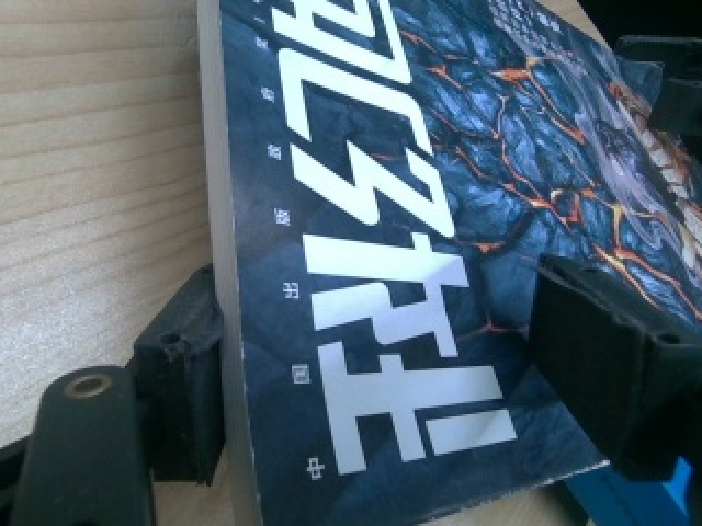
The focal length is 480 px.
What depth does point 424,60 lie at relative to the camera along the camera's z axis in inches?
5.17

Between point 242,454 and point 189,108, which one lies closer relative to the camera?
point 242,454

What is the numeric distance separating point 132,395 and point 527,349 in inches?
2.72

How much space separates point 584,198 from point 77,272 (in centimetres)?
14.7

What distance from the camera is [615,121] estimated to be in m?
0.206

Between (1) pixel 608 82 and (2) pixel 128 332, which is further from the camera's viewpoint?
(1) pixel 608 82

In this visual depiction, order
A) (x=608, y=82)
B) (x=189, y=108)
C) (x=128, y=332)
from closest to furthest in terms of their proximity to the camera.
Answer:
(x=128, y=332)
(x=189, y=108)
(x=608, y=82)

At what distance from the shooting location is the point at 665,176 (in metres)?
0.210

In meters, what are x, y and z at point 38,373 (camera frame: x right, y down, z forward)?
(-0.067, 0.024, 0.099)

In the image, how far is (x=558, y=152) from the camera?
15.7 centimetres

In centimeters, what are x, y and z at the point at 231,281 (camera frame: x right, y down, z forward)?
(-1.6, 0.3, 6.5)

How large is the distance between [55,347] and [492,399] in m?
0.093

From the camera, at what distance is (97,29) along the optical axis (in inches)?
5.56

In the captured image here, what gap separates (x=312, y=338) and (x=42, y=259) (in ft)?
0.247

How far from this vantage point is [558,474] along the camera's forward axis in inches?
3.62

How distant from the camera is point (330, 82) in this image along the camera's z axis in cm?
10.3

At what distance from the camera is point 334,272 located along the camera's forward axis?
0.082m

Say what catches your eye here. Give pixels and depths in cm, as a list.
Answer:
- magazine (404, 220): 9.8 cm
